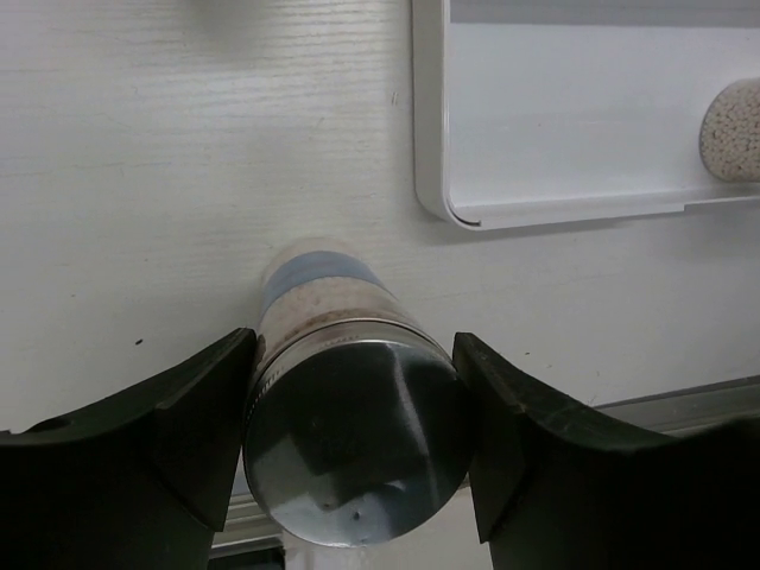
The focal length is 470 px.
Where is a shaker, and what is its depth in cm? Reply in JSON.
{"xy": [356, 439], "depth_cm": 10.7}
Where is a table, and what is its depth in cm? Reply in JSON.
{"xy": [143, 178], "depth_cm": 22.1}
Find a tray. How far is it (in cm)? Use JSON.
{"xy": [430, 143], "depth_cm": 21.9}
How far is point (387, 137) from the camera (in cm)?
24.0
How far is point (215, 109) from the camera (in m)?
0.220
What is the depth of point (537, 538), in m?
0.075
